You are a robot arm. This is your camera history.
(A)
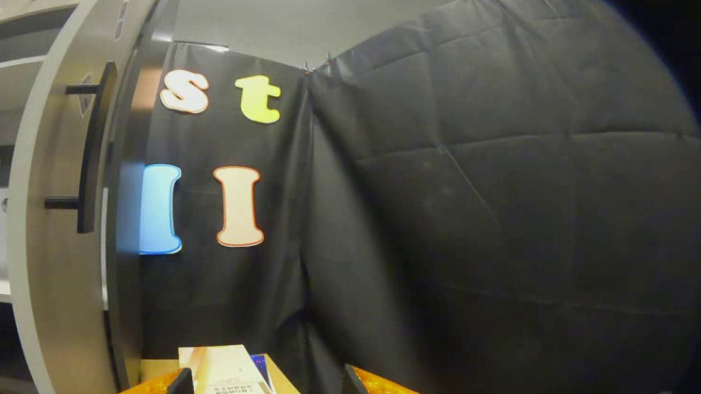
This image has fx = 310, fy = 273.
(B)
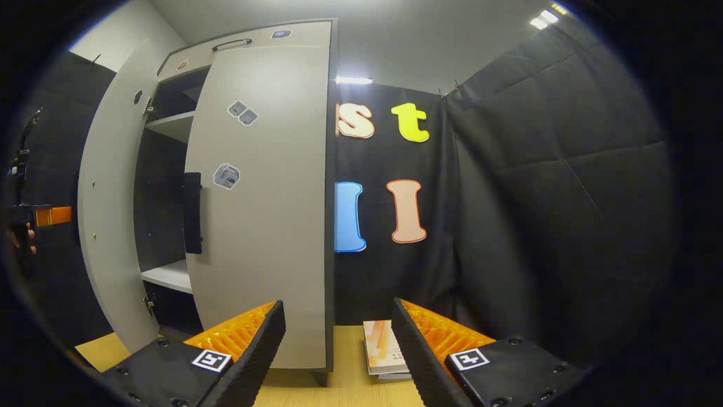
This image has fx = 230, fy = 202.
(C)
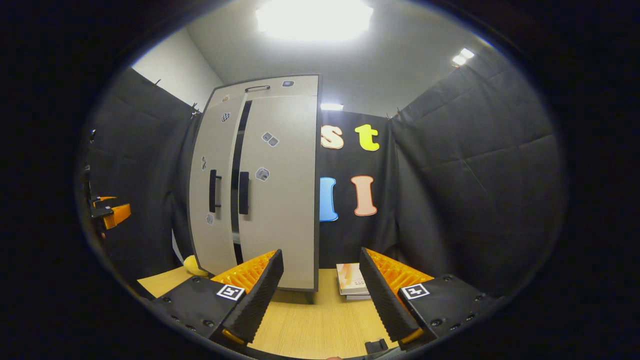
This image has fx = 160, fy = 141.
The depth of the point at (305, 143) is 49.4 centimeters.
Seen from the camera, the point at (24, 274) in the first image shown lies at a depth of 8.8 centimeters.
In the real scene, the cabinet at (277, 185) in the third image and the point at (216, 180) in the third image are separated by 23.2 centimeters, point to point.
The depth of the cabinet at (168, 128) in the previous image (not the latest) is 41.1 centimeters.
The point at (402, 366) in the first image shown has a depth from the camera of 73.4 centimeters.
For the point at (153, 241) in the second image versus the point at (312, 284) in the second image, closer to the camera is the point at (312, 284) in the second image.
